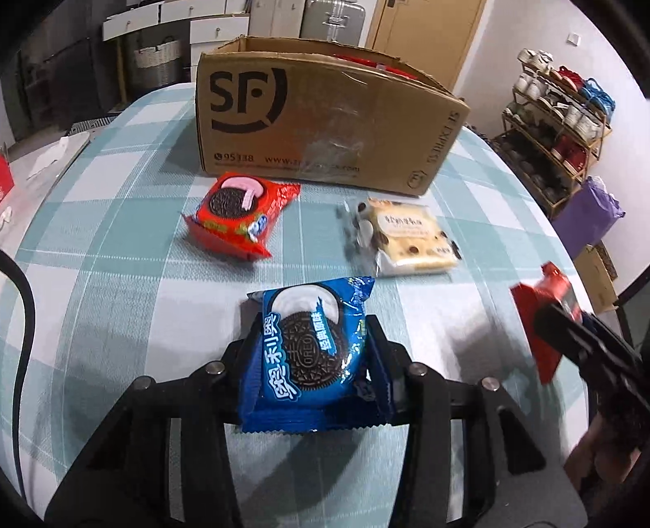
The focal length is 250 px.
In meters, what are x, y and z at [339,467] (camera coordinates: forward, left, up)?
(0.095, -0.008, -0.101)

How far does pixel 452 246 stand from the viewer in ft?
0.589

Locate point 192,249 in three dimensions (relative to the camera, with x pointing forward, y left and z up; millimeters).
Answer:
(150, 87, 9)

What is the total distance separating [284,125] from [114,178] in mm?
175

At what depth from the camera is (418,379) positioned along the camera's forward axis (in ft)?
0.209

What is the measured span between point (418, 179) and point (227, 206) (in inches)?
6.53

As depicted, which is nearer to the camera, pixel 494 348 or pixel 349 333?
pixel 349 333

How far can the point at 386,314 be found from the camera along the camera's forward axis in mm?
150

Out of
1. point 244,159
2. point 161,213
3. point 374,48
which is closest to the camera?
point 161,213

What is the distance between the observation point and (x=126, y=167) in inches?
7.22

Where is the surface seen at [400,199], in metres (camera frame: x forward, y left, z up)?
(0.220, -0.069, 0.059)

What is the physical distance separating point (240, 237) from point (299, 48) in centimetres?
25.4

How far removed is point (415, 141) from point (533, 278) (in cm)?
19.3

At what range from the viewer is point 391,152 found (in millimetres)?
188

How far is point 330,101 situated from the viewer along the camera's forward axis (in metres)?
0.150

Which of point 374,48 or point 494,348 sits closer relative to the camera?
point 494,348

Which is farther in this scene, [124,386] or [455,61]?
[455,61]

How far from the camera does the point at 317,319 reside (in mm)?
100

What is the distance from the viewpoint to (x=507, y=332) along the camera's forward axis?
0.520ft

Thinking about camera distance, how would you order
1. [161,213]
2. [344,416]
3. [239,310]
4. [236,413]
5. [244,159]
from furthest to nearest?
[244,159]
[161,213]
[239,310]
[344,416]
[236,413]

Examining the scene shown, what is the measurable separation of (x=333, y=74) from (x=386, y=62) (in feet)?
0.574

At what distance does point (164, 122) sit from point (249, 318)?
0.956 ft

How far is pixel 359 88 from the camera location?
0.142 m
